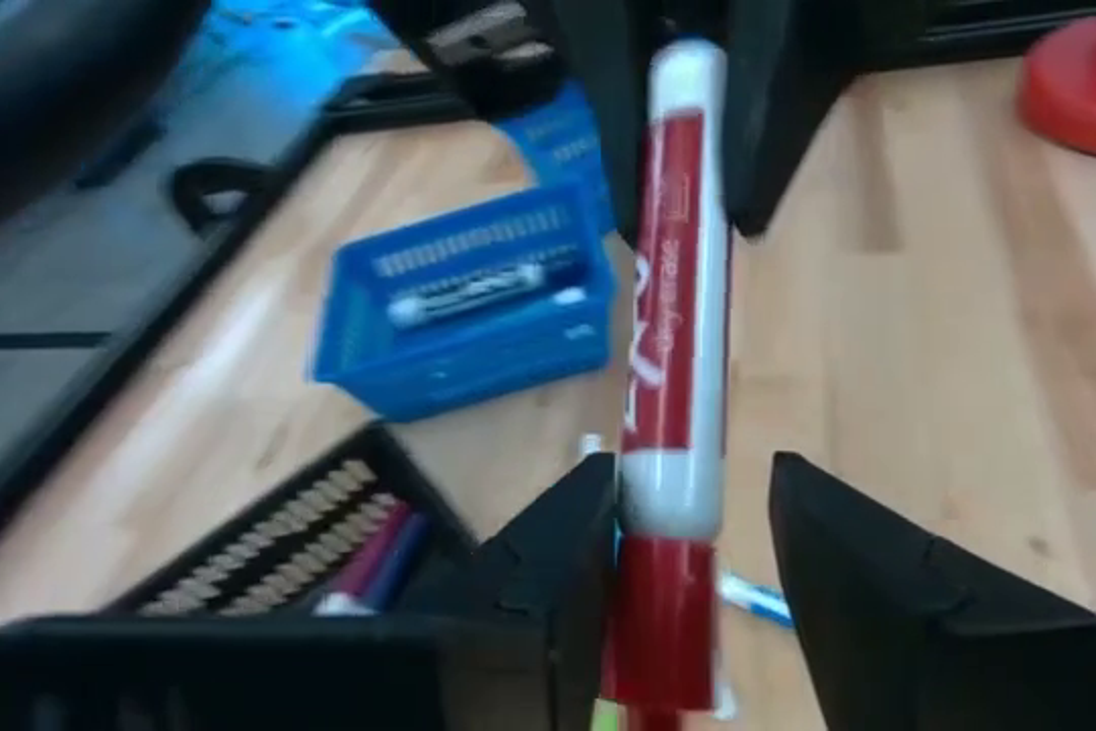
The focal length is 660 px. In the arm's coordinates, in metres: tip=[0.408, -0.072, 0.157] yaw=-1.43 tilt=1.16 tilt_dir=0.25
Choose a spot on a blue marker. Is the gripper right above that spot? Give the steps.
Blue marker: at (762, 600)
Where the gripper would land: (698, 486)
Error right in the image ≈ 0.001 m
Error up in the image ≈ 0.053 m, ignoring height (the point only appears below the landing spot because of the viewpoint)
Image right, in the arm's axes = (cos(yaw), sin(yaw)) = (cos(-1.43), sin(-1.43)) = (0.140, -0.990)
Image up, in the arm's axes = (-sin(yaw), cos(yaw)) = (0.990, 0.140)
Move = error right · image right + error up · image up = 0.001 · (0.140, -0.990) + 0.053 · (0.990, 0.140) = (0.053, 0.006) m
Target = tip + move = (0.408, -0.072) + (0.053, 0.006) = (0.461, -0.066) m
Length of the move = √(0.053² + 0.006²) = 0.053 m
Lined up (within 0.02 m)? 0.053 ≥ 0.02, so no
